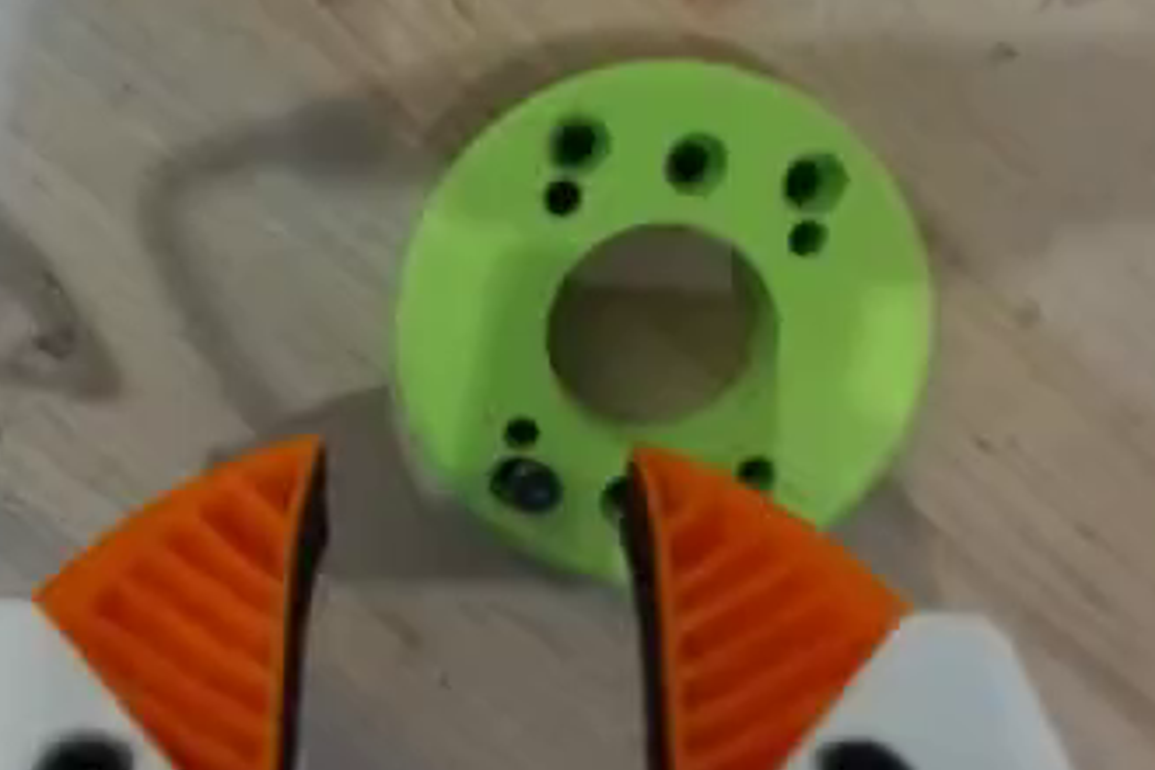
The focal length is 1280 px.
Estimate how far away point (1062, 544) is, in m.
0.24
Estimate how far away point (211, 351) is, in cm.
23.8
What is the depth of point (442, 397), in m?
0.22
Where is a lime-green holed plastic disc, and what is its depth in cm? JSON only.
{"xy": [677, 138], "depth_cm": 21.2}
